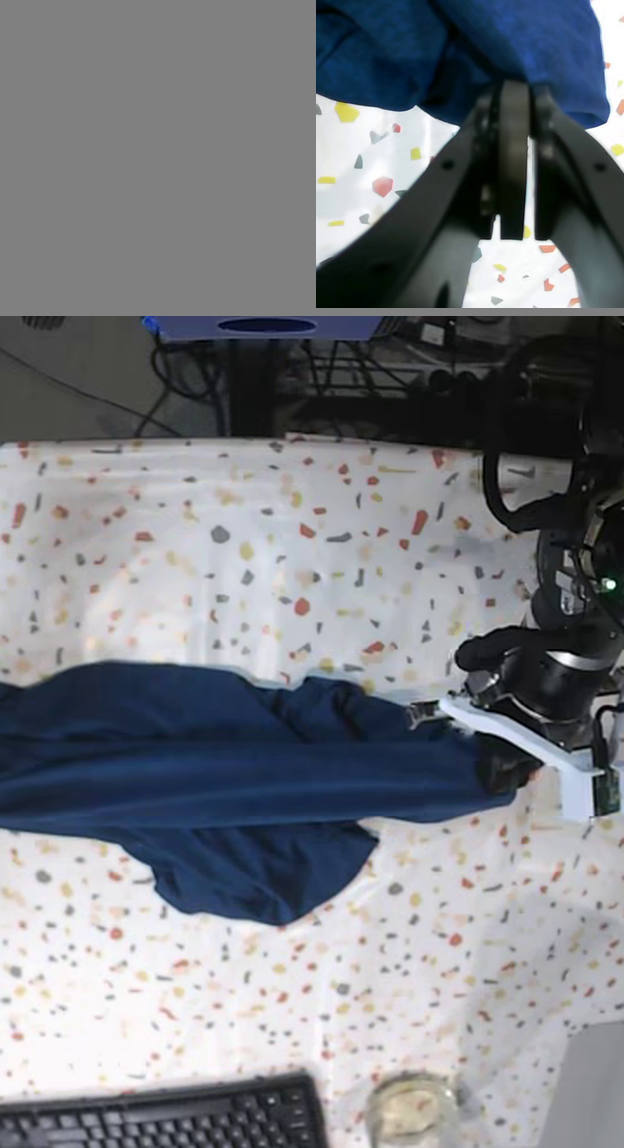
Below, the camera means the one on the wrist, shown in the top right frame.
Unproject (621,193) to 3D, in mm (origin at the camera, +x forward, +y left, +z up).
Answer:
(71, -31, -8)

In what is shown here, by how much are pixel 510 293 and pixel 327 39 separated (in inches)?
8.70

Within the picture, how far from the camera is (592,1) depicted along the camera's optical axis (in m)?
0.21

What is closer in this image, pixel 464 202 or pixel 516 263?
pixel 464 202

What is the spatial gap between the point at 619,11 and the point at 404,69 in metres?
0.14

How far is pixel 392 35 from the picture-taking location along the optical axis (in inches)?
7.12

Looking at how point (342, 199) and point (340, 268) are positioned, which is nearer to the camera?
point (340, 268)

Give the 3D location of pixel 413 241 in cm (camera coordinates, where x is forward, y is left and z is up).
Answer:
(6.5, 0.9, -1.5)

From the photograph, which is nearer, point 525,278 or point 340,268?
point 340,268

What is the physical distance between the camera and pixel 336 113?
0.706 feet

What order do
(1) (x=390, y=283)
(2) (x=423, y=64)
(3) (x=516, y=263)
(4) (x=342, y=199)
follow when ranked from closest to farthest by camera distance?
(1) (x=390, y=283), (2) (x=423, y=64), (4) (x=342, y=199), (3) (x=516, y=263)

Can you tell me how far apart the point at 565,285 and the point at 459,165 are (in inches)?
9.85

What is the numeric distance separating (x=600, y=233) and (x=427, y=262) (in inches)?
1.25

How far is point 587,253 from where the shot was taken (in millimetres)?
75

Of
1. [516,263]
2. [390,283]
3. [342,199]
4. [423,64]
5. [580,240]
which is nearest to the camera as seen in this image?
[390,283]

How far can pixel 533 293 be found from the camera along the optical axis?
0.960ft

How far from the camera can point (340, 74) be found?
7.33 inches

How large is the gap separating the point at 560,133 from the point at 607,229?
0.108ft

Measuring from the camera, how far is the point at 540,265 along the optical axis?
11.19 inches

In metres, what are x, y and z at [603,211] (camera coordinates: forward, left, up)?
(0.067, -0.026, -0.011)

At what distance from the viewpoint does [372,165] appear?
0.23 m

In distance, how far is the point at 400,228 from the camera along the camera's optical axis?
0.224 ft

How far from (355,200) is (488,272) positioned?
11.1cm
